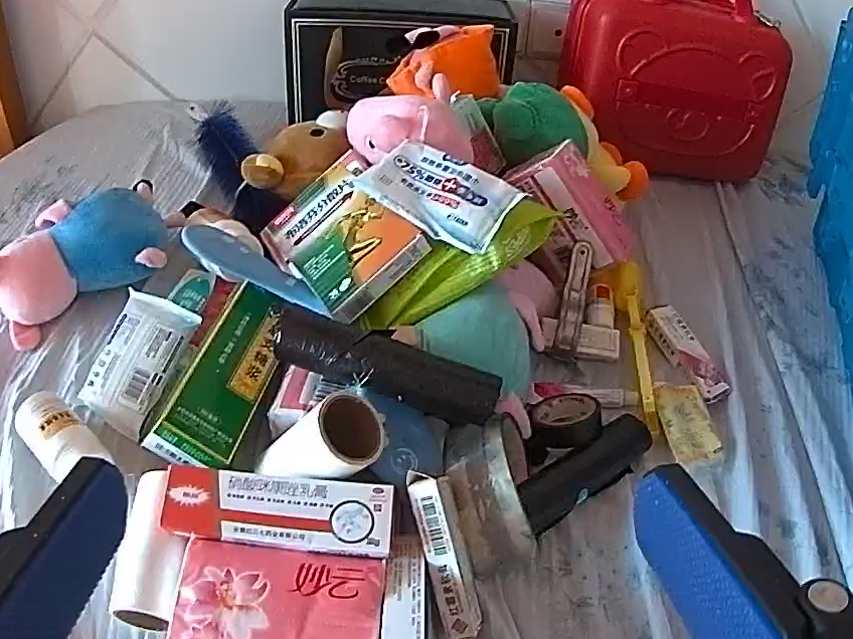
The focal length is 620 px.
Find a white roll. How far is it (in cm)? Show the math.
Position in the image: (335, 440)
Edges: (290, 476), (375, 409)
Size in pixels = √((375 − 290)² + (476 − 409)²) = 108 px
Real size ≈ 6.2 cm
Depth = focal length × real size ÷ size in pixels = 620 × 6.2 ÷ 108 = 35.6 cm
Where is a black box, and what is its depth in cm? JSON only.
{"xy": [346, 36], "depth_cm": 66.8}
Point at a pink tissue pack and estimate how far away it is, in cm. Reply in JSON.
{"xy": [268, 621], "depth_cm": 27.7}
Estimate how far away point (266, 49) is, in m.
0.819
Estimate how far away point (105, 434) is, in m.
0.414
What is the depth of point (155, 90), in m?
0.857
